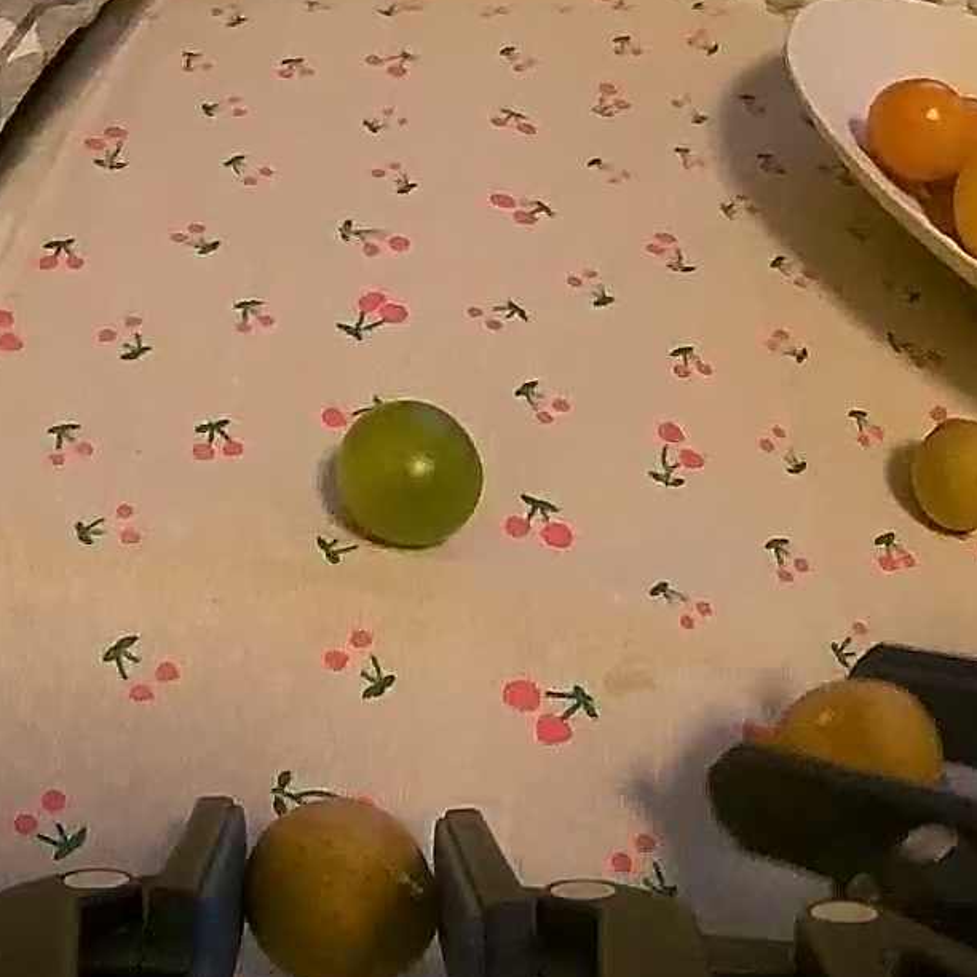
Query: After the wrist spins the camera 360 degrees about its viewing axis, where does the white plate near column 854, row 47 appear, left or right?
A) left
B) right
Result: B
Query: After a left-right flip of the picture, where would the rounder yellow fruit near column 340, row 889 sit relative to the small dull yellow fruit near column 864, row 723: left or right?
A) left
B) right
Result: B
Query: Compared with the spot now at the image centre, does the rounder yellow fruit near column 340, row 889 slip out of the picture earlier or later when the camera turns left?
A) earlier
B) later
Result: B
Query: If the white plate near column 854, row 47 were slid sideways to the farther side edge of the photo, which edge would it reach, left or right?
A) left
B) right
Result: A
